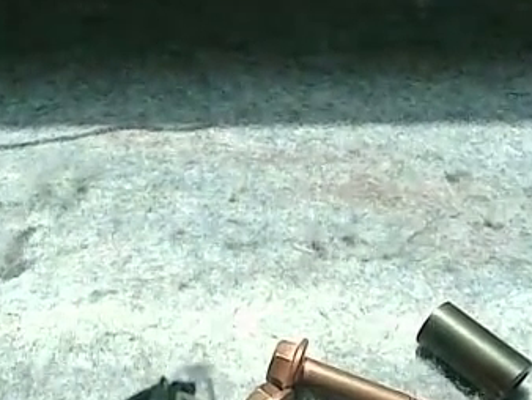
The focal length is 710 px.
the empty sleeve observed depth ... 23.0 centimetres
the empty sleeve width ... 1.8 centimetres
